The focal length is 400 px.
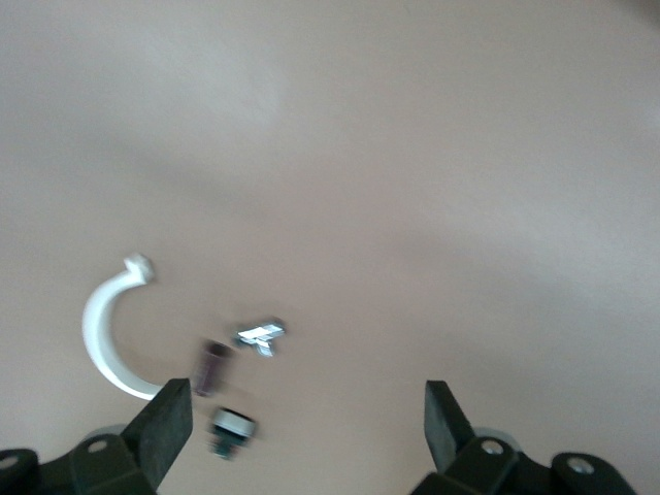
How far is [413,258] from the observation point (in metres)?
0.458

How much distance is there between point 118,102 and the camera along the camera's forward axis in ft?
1.460

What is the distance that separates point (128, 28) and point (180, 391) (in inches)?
17.34

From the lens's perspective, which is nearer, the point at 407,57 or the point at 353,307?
the point at 407,57

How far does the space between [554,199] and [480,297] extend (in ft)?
0.440

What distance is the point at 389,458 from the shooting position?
1.685 feet

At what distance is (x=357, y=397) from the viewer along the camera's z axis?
49.9cm

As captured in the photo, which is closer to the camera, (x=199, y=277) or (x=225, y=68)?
(x=225, y=68)

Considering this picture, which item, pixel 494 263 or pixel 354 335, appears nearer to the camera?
pixel 494 263

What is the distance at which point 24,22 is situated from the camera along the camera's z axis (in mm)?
434

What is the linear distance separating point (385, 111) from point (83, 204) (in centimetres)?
36.9

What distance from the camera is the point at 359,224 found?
454 millimetres

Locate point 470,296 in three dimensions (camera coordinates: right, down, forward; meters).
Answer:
(0.159, 0.052, 0.462)

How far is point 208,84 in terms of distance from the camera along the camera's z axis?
0.434 meters

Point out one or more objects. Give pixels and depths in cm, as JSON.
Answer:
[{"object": "white arc-shaped clip", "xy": [104, 335], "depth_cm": 49.9}, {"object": "silver fitting", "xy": [260, 335], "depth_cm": 47.2}]

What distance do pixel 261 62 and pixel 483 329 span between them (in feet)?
1.282

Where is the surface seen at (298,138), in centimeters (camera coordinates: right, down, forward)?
(-3.8, -12.5, 43.9)

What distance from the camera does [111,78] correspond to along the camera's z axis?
440 millimetres
